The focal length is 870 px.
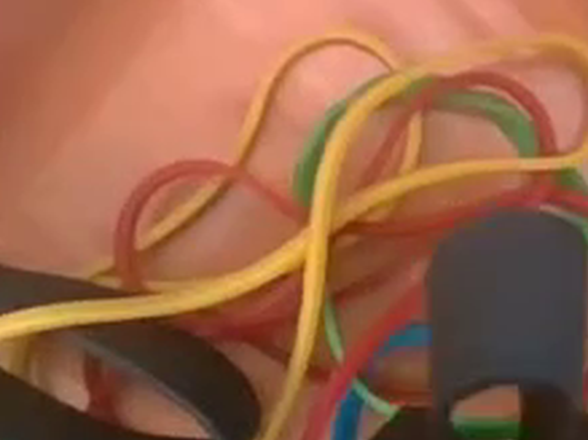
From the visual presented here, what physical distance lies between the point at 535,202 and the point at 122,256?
6.7 cm

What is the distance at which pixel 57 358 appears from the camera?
5.81 inches

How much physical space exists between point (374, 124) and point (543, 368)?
0.070 m

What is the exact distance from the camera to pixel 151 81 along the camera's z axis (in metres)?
0.146

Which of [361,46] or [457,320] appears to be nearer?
[457,320]

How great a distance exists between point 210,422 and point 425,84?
0.200ft

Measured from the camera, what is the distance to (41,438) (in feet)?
0.437

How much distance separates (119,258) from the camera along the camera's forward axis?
0.147 m

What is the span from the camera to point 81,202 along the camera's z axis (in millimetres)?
148

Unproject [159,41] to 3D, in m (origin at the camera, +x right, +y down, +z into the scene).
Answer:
(-0.021, -0.028, 0.145)

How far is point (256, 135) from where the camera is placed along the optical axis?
5.64 inches

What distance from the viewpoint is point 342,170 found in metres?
0.140

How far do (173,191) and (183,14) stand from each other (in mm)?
28

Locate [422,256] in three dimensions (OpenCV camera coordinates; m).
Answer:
(0.021, 0.006, 0.138)

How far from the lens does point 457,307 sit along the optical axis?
0.266 ft
